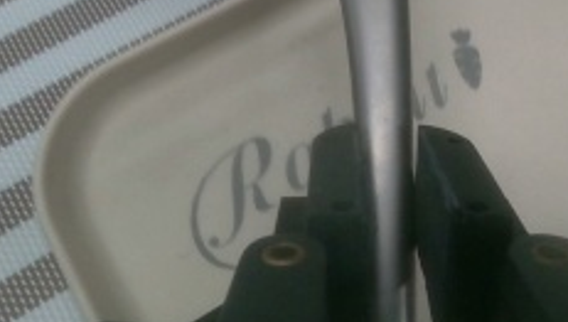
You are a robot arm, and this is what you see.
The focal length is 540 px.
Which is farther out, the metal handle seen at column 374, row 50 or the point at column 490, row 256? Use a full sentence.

Comparing how far the metal handle seen at column 374, row 50 and the point at column 490, row 256 are from the camera, the farther is the metal handle seen at column 374, row 50.

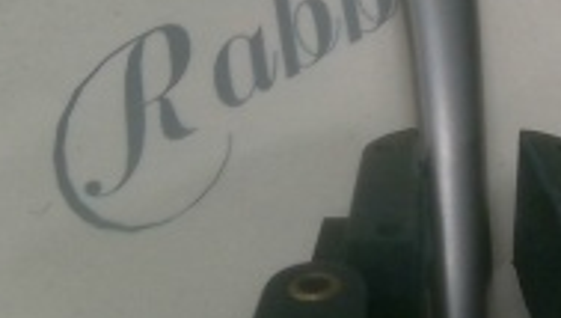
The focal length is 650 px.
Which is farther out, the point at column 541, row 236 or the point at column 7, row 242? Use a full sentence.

Comparing how far the point at column 541, row 236 and the point at column 7, row 242 are from the camera, the farther is the point at column 7, row 242.

